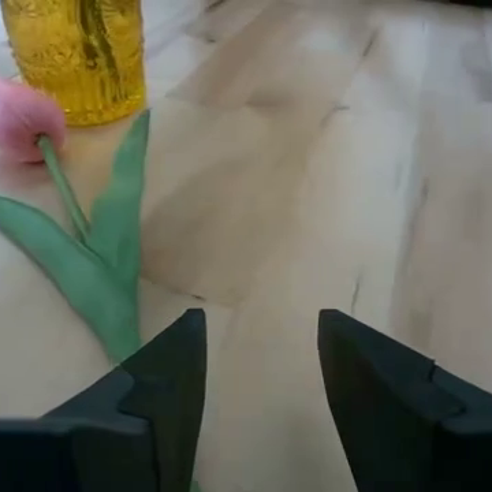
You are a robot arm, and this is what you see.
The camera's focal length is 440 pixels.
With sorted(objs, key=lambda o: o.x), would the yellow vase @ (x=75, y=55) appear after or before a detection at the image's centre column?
before
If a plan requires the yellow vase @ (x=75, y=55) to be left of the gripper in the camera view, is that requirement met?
yes
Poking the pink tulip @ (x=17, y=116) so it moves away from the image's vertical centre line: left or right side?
right
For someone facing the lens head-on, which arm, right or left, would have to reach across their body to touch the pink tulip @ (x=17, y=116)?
left
